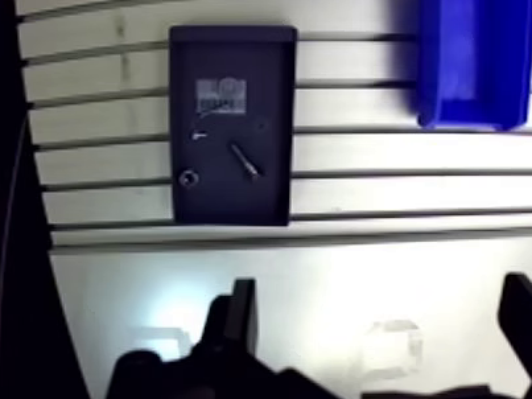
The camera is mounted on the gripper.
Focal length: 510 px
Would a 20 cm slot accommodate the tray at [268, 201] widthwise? yes
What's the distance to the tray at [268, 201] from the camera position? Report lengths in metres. 0.556 m.
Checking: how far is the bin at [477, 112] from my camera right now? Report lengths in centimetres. 50.7 cm from the camera.
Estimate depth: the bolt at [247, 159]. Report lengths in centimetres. About 53.1 cm.
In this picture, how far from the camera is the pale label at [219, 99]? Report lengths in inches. Close to 20.1 in.
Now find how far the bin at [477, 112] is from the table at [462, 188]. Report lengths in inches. Approximately 3.8 in.
